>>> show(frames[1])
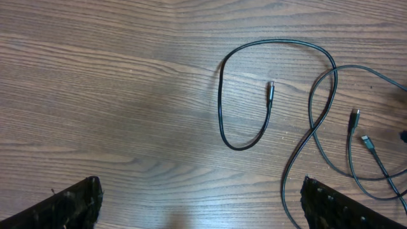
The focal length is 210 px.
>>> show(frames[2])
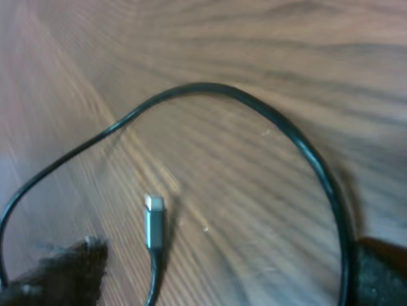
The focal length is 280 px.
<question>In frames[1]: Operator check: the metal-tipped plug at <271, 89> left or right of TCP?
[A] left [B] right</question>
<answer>[B]</answer>
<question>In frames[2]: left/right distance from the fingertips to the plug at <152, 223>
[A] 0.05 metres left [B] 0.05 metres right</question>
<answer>[A]</answer>
